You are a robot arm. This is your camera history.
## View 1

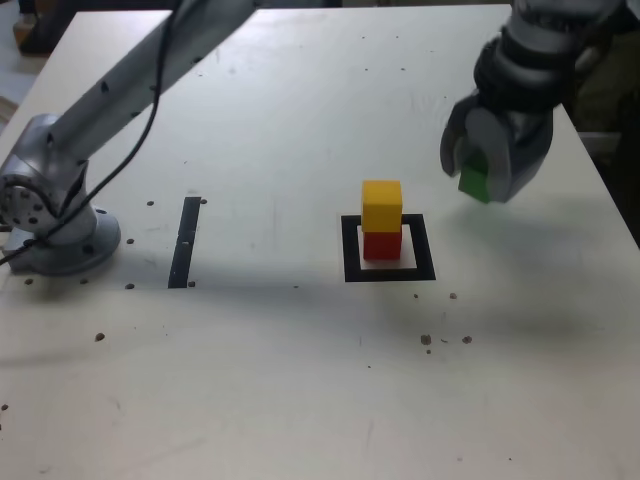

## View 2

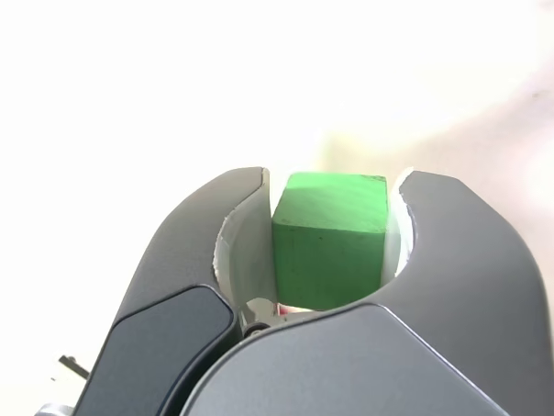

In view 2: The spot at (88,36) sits 0.184 m from the camera.
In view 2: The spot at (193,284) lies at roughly 0.074 m from the camera.
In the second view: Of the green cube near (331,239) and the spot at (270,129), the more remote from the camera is the spot at (270,129).
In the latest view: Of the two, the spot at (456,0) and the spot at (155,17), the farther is the spot at (155,17).
